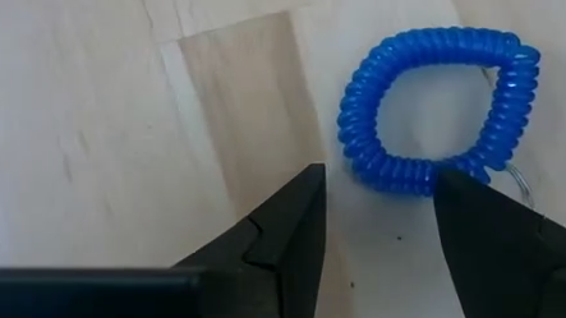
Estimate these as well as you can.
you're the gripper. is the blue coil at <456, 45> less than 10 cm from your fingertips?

Yes.

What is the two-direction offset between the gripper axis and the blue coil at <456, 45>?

2.1 cm right / 3.5 cm up.

